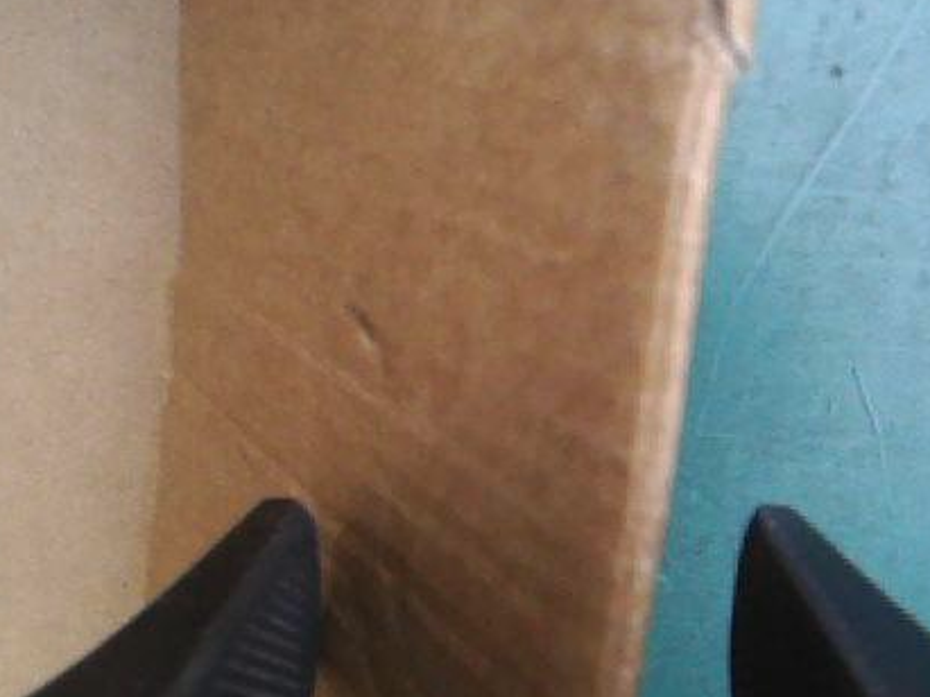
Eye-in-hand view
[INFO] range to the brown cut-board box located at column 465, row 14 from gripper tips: 6.1 cm
